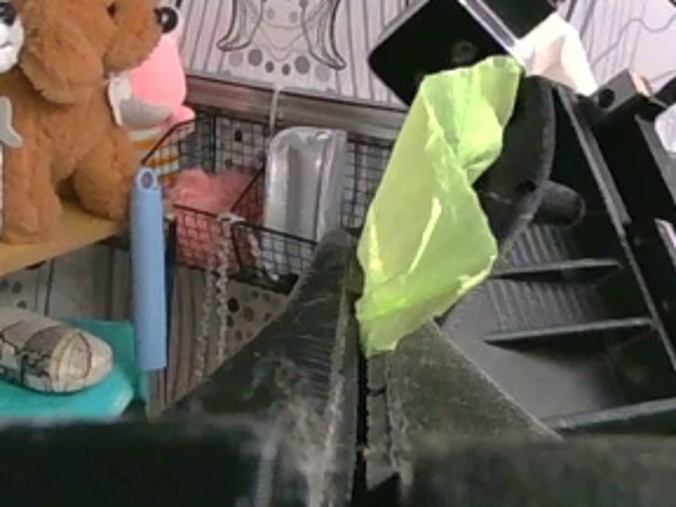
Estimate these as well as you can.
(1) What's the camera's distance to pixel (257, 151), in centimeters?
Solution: 93.7 centimeters
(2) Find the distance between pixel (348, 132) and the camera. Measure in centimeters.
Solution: 87.5 centimeters
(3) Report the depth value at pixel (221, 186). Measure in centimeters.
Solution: 85.4 centimeters
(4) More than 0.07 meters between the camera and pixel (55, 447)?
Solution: no
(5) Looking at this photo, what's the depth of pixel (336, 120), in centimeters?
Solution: 88.1 centimeters
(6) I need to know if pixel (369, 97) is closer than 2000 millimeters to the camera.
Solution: yes
